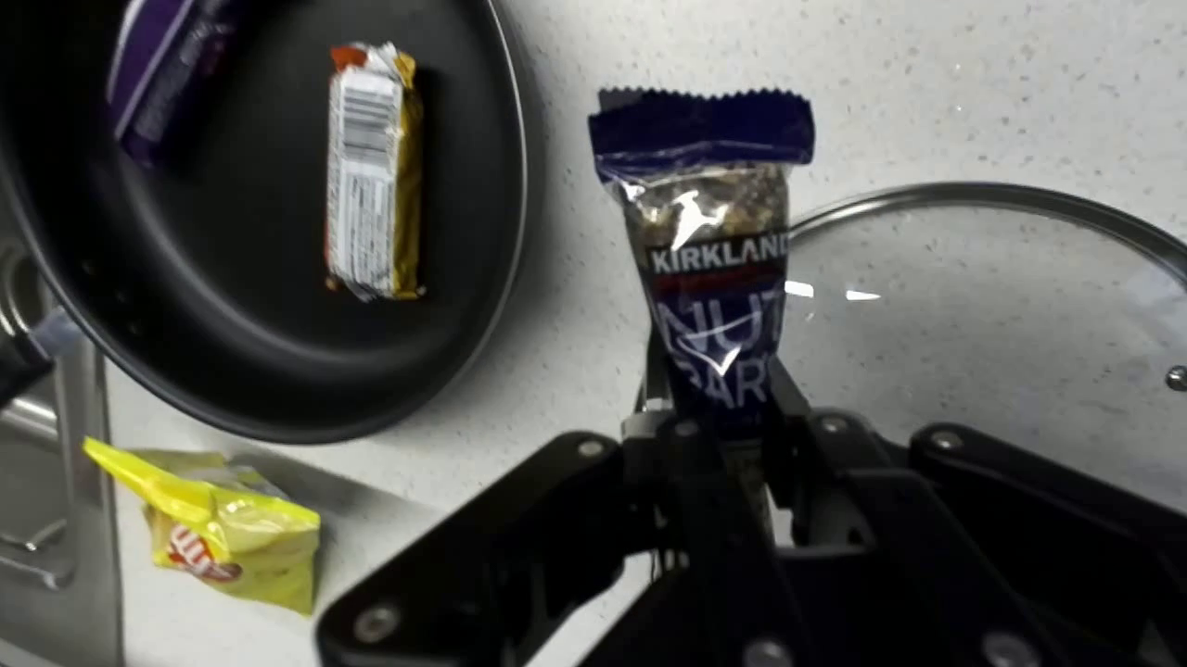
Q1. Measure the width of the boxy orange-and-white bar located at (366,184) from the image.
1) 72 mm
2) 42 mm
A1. 2)

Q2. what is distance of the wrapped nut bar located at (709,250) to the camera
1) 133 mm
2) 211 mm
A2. 1)

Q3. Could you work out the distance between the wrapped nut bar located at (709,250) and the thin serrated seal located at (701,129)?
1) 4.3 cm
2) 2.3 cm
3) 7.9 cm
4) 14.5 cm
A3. 2)

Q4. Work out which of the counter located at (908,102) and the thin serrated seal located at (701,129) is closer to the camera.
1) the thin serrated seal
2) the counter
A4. 1)

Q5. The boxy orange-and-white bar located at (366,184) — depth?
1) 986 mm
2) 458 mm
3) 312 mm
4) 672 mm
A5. 3)

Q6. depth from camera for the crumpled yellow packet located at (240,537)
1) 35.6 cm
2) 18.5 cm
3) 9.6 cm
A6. 1)

